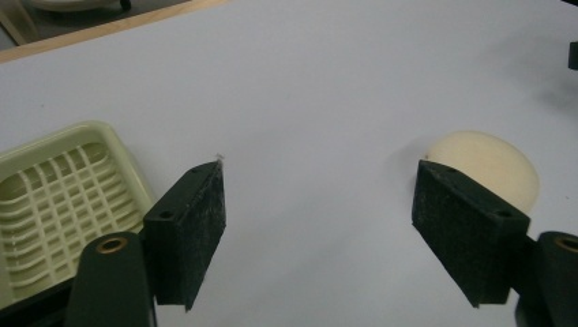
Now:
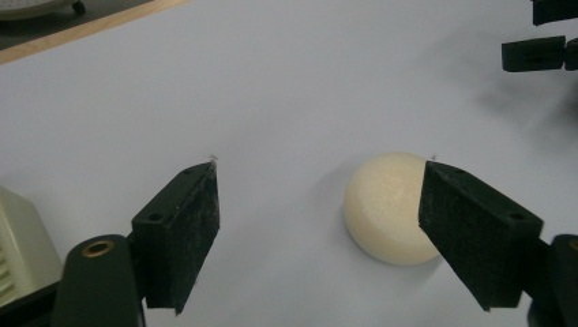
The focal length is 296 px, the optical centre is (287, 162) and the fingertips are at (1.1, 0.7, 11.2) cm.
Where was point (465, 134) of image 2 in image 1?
[527, 124]
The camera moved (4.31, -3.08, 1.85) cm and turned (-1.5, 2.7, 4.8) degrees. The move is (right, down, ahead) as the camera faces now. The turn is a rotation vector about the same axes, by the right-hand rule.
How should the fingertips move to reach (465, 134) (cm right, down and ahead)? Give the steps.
Match in image 1: (527, 124)
Lens distortion: small
With the camera's turn undone = (527, 124) rotated by (1.5, -2.7, -4.8) degrees = (502, 99)
Shift in x = 502 − 465 = 37 px
Pixels from centre = 502 − 287 = 215 px
Depth = (focal length × move right − pixels from centre × move ahead) ÷ shift = (296 × 4.31 − 215 × 1.85) ÷ 37 = (1275.76 − 397.75) ÷ 37 = 878.01 ÷ 37 = 23.7 cm
Right of the camera = (x − centre x) × depth ÷ focal length = (465 − 287) × 23.7 ÷ 296 = 14.3 cm
Down from the camera = (y − centre y) × depth ÷ focal length = (134 − 162) × 23.7 ÷ 296 = -2.2 cm
From the fingertips = (right, down, depth) − fingertips = (14.3, -2.2, 23.7) − (1.1, 0.7, 11.2) = (13.2, -2.9, 12.5) cm
Between the fingers? no
